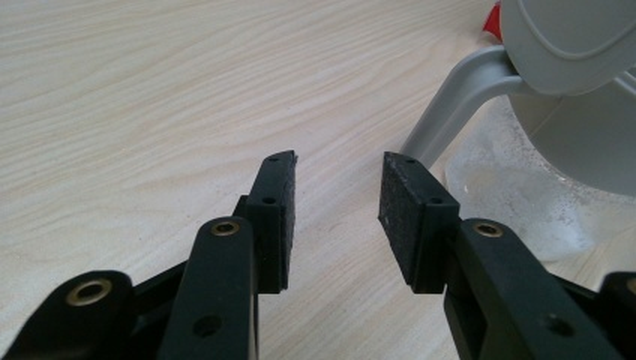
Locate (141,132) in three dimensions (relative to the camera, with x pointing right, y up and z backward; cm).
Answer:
(-10.5, 2.8, -19.2)

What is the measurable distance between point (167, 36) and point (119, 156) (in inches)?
4.71

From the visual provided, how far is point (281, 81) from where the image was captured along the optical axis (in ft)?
0.776

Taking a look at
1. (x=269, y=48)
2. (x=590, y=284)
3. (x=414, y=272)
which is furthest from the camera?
(x=269, y=48)

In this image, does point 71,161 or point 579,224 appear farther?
point 71,161

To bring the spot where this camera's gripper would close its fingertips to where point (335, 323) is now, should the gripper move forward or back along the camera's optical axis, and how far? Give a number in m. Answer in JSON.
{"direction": "forward", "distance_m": 0.032}

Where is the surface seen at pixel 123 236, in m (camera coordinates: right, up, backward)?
(-0.093, -0.027, -0.155)

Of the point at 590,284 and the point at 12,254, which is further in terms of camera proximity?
the point at 590,284

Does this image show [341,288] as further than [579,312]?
Yes

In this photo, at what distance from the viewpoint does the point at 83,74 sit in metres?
0.213

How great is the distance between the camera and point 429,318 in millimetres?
152

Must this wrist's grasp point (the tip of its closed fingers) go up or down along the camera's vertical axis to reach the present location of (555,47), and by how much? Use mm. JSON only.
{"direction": "up", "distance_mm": 47}

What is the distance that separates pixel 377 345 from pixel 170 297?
104 millimetres

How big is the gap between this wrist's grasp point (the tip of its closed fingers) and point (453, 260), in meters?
0.045

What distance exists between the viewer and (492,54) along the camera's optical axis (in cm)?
12.5

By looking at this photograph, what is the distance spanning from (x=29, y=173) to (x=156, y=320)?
0.160 meters

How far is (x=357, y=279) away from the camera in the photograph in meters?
0.158

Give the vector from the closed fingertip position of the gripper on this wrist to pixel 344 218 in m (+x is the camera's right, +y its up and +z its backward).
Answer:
(0.005, -0.013, -0.064)

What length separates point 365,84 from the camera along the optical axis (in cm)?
24.8

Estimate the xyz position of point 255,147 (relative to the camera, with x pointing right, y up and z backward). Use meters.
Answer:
(-0.038, 0.020, -0.197)

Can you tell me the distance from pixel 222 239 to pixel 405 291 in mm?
115

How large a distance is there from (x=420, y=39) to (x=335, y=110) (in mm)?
136

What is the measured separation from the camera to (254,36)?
265 millimetres

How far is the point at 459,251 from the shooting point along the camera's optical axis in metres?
0.073

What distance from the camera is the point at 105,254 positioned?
14.9cm

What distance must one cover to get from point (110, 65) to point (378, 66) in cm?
19.7

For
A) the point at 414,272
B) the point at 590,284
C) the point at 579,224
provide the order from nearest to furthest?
1. the point at 414,272
2. the point at 579,224
3. the point at 590,284
